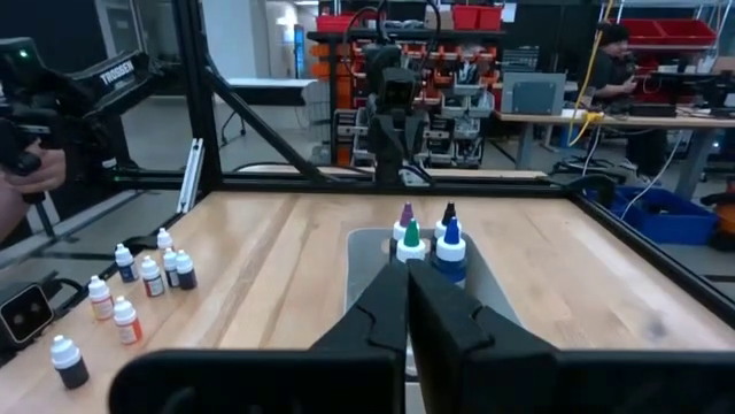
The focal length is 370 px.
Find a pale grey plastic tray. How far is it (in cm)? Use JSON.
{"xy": [365, 239], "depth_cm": 42.0}
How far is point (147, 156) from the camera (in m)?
3.139
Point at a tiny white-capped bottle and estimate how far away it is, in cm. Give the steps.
Position in the image: (149, 266)
Opposite edges: (146, 256), (156, 295)
Size in pixels = √((156 - 146)² + (295 - 256)²) = 40 px
Physical size ≈ 4.8 cm
Depth = focal length · physical size / size in pixels = 370 · 4.8 / 40 = 44.4 cm
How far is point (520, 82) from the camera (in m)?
2.096
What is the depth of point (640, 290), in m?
0.457
